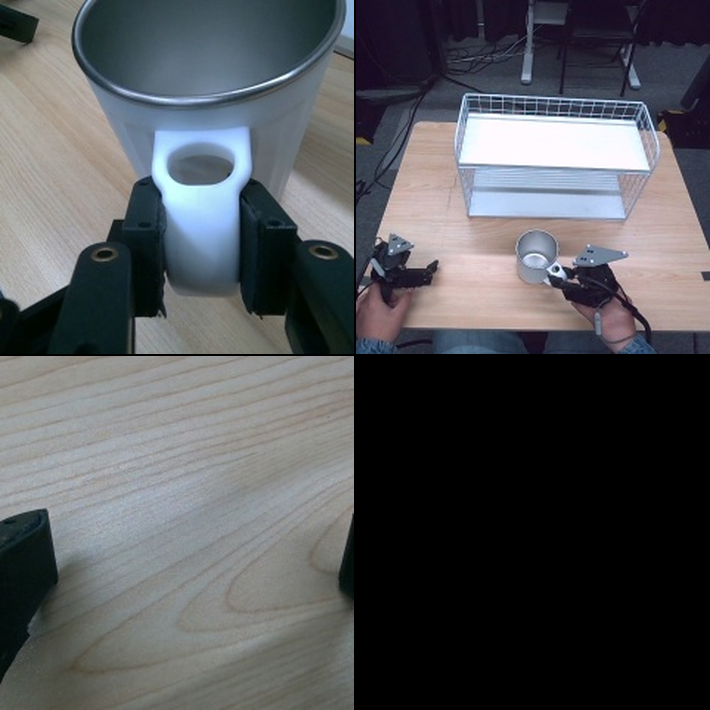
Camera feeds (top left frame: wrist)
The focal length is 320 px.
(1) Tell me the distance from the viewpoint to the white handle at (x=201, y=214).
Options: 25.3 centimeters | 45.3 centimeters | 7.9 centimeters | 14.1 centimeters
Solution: 7.9 centimeters
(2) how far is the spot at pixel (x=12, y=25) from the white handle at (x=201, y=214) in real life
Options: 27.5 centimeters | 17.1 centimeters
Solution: 27.5 centimeters
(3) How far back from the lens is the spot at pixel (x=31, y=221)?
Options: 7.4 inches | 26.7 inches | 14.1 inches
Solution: 7.4 inches
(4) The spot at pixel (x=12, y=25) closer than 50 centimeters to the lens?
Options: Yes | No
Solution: Yes
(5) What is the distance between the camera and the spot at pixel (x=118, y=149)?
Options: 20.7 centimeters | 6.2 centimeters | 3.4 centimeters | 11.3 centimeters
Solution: 20.7 centimeters
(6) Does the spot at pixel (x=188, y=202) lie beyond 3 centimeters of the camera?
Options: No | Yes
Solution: Yes
